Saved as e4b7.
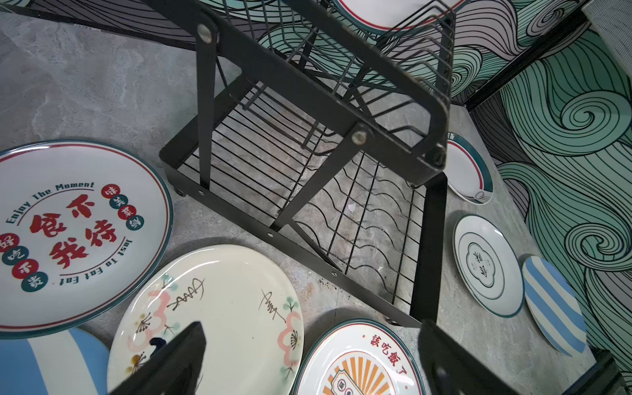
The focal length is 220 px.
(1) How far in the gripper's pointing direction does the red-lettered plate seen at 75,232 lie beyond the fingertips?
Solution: Roughly 0.150 metres.
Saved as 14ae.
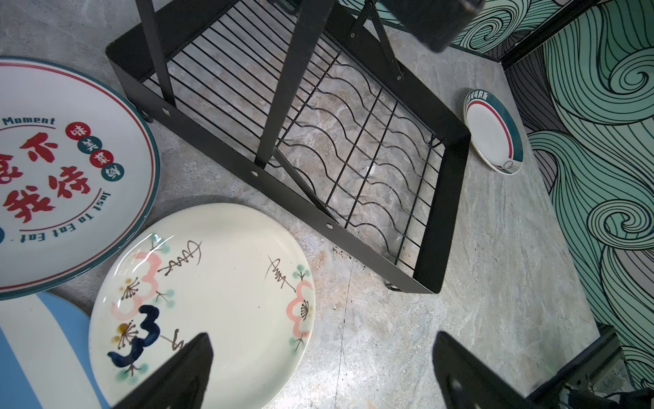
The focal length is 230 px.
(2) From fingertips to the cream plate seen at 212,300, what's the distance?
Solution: Roughly 0.192 metres.
